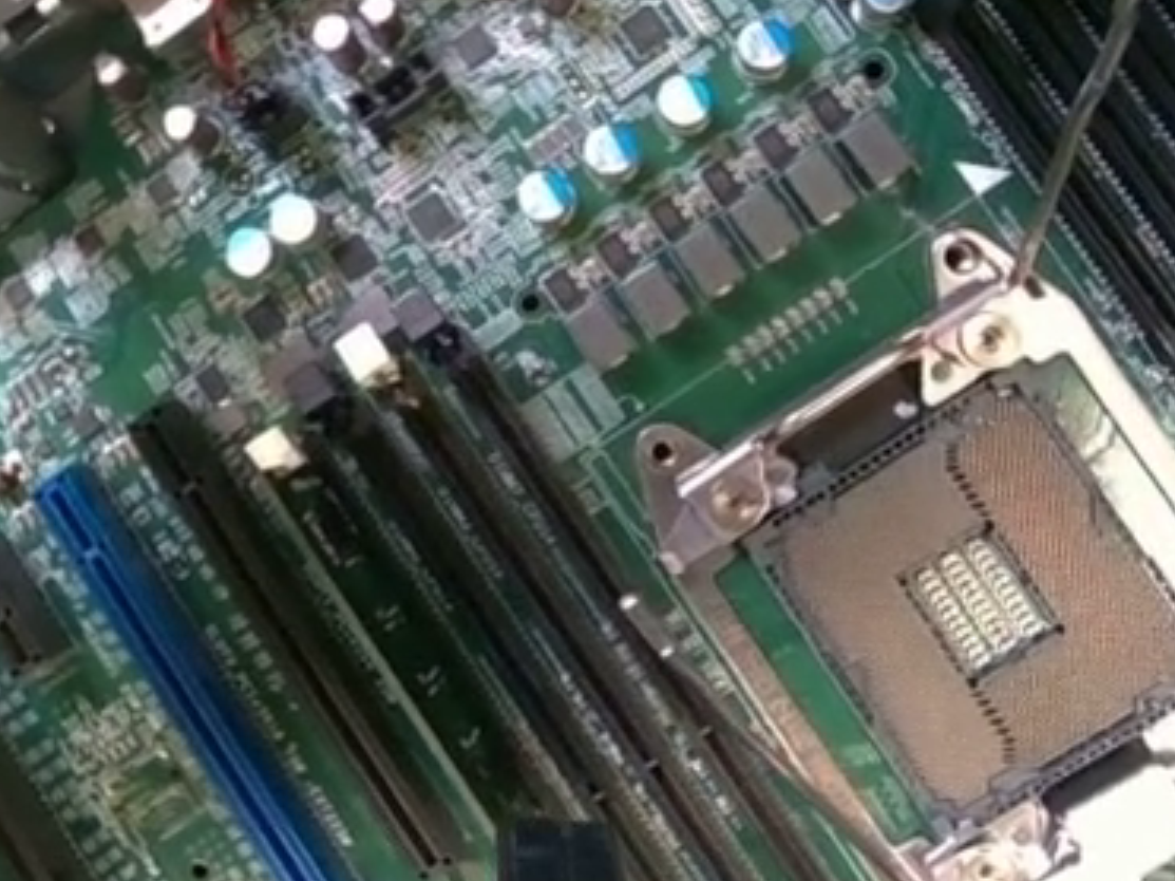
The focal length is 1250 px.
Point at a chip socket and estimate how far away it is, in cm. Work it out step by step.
Pixel: (970, 578)
Endpoints: (882, 448), (1092, 761)
Span in the image = √((1092 − 882)² + (761 − 448)²) = 377 px
Actual span ≈ 5.8 cm
Distance from the camera = focal length × actual span ÷ span in the image = 1250 × 5.8 ÷ 377 = 19.2 cm
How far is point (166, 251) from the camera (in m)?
0.22
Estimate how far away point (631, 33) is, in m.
0.20
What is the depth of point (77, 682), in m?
0.22
